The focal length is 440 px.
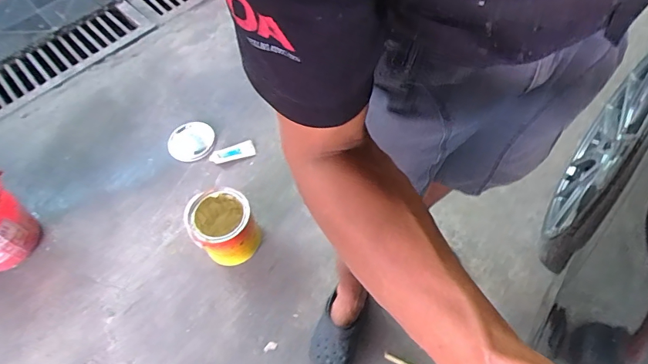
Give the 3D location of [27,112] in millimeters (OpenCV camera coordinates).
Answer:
(-1180, -275, 1744)

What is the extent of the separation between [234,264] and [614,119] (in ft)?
3.418

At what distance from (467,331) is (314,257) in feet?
3.108

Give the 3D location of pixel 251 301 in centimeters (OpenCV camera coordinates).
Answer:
(-19.3, 31.7, 116.0)

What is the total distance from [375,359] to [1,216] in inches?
39.84

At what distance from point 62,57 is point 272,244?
5.355 feet

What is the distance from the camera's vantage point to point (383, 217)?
1.005 ft

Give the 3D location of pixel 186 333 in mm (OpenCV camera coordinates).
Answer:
(-356, 392, 1133)

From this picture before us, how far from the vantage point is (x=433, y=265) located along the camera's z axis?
0.296 metres

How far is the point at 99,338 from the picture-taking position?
45.35 inches

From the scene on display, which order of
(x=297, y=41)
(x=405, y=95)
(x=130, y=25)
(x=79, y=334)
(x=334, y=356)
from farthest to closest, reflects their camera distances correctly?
(x=130, y=25) → (x=79, y=334) → (x=334, y=356) → (x=405, y=95) → (x=297, y=41)

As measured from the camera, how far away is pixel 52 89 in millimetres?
1826

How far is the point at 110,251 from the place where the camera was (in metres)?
1.260

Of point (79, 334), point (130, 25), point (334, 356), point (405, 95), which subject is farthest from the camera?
point (130, 25)

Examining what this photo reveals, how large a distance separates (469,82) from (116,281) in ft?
3.589

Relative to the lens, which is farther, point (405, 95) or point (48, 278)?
point (48, 278)

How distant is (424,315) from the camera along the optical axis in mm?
290

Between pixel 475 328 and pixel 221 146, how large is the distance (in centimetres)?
128.8

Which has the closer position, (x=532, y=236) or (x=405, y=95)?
(x=405, y=95)

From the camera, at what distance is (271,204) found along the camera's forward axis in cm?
130.9

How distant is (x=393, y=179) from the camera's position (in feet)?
1.088

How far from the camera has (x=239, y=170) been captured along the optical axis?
1383mm

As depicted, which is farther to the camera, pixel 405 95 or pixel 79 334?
pixel 79 334
